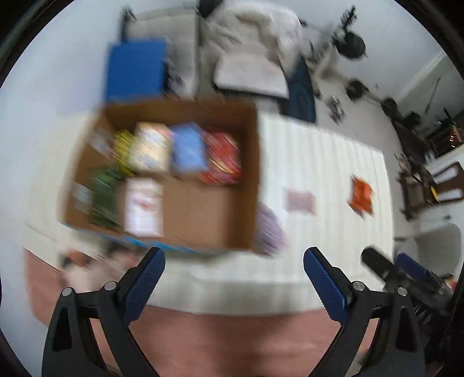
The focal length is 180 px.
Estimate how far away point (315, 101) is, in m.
1.452
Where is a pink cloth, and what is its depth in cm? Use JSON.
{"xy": [232, 339], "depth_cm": 27.3}
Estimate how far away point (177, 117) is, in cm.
32.9
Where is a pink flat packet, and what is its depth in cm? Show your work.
Position in the image: (300, 201)
Endpoints: (300, 211), (302, 191)
Apparent span = sqrt((302 - 300)^2 + (211 - 191)^2) = 20 px
True span: about 4.4 cm
Distance from the camera = focal length * true span / apparent span = 180 * 4.4 / 20 = 39.6 cm
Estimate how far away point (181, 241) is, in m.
0.314
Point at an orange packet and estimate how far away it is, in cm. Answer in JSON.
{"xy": [361, 194], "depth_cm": 39.3}
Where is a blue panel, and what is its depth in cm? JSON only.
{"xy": [136, 70], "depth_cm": 57.0}
